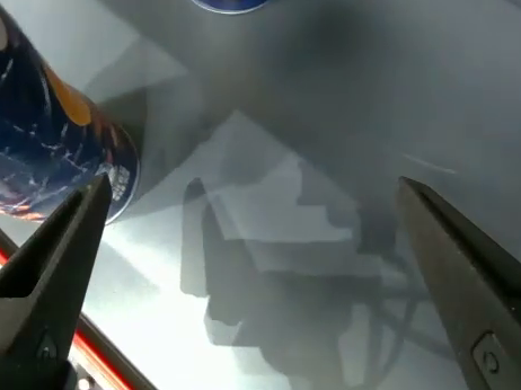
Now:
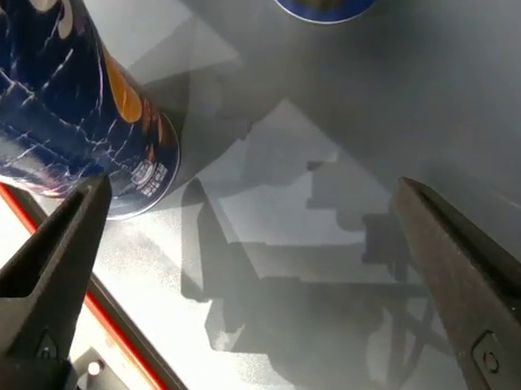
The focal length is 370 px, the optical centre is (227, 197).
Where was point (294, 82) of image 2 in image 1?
[241, 80]
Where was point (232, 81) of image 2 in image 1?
[184, 84]
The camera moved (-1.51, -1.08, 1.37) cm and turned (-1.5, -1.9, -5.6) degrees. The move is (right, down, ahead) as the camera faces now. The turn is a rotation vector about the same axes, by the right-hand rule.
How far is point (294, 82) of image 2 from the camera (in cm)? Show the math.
Match in image 1: (241, 80)
Lens distortion: small
Corrected for the turn = (241, 80) rotated by (1.5, 1.9, 5.6) degrees = (265, 72)
Parallax in x = 265 - 294 = -29 px
Pixels from centre = 265 - 227 = 38 px
Depth = (focal length · move right - pixels from centre · move ahead) / parallax = (370 · (-1.51) - 38 · 1.37) / (-29) = (-558.7 - 52.06) / (-29) = -610.76 / (-29) = 21.1 cm
